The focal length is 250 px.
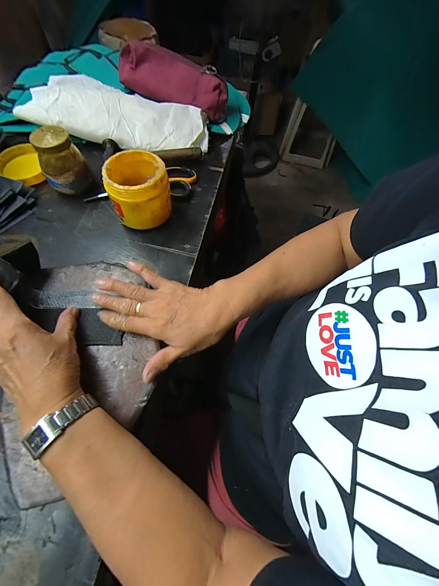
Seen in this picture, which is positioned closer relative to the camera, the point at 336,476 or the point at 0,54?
the point at 336,476

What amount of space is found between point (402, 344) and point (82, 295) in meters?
0.349

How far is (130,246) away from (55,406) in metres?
0.251

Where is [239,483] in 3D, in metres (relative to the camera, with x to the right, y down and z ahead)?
(0.028, 0.275, 0.355)

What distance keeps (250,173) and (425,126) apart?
99.3cm

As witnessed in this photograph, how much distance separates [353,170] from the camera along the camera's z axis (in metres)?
1.589

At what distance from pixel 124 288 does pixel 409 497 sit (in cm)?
29.6

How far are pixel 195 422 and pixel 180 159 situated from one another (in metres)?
0.501

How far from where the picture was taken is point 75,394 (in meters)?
0.238

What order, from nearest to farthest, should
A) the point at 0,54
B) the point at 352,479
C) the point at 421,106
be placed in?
the point at 352,479
the point at 0,54
the point at 421,106

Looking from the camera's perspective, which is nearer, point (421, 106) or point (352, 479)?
point (352, 479)

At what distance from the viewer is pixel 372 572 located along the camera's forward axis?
0.130 meters

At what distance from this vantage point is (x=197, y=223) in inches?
17.07

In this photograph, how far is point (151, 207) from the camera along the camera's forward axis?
0.375 meters

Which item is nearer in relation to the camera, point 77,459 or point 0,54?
point 77,459

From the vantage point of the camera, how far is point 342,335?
0.673 feet

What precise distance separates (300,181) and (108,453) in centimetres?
173.6

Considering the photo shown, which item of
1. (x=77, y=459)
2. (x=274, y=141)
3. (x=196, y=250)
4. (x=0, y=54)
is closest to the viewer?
(x=77, y=459)

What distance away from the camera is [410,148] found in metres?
1.450

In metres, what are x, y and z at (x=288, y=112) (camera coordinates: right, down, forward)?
(0.453, -1.184, 1.610)

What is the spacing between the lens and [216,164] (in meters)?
0.508

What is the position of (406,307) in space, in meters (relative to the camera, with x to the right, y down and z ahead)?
(0.130, 0.010, 0.171)

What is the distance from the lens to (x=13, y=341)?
0.756 ft
